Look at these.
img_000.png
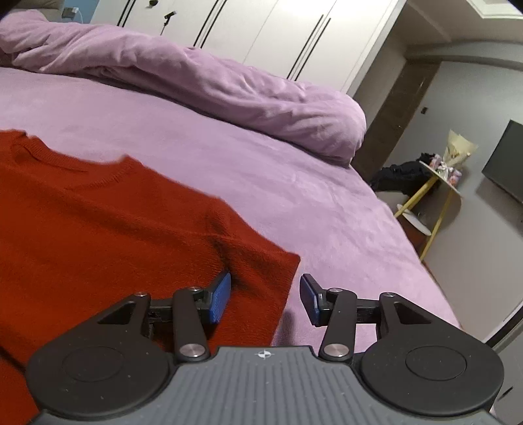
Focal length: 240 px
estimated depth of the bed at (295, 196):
335 millimeters
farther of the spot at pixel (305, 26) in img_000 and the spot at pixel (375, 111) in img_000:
The spot at pixel (375, 111) in img_000
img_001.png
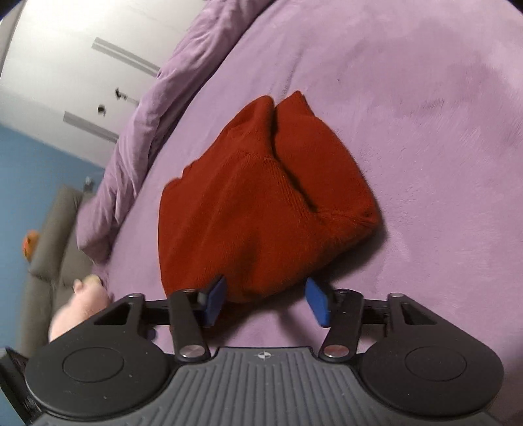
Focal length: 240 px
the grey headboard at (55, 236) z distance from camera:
1232 millimeters
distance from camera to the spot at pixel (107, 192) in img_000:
173 millimeters
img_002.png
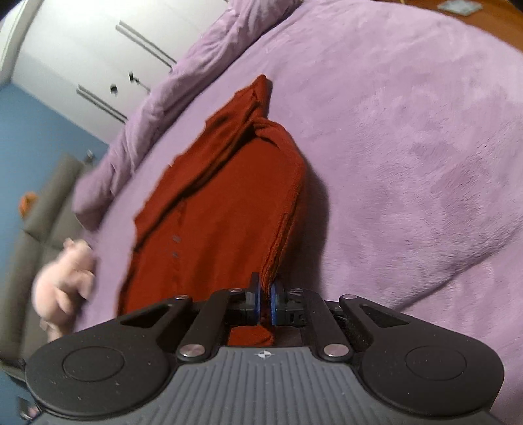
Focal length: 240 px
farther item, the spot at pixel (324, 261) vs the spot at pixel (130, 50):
The spot at pixel (130, 50)
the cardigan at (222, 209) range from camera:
311 millimeters
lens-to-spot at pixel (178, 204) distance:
422 millimeters
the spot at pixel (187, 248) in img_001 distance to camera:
224 millimeters
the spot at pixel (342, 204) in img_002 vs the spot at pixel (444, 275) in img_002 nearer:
The spot at pixel (444, 275) in img_002
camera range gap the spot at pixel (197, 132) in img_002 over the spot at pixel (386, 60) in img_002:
373 millimeters
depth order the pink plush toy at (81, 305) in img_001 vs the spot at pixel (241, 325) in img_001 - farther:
The pink plush toy at (81, 305) in img_001
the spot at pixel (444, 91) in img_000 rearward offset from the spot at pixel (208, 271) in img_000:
1680 millimeters
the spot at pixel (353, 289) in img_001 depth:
139 millimeters
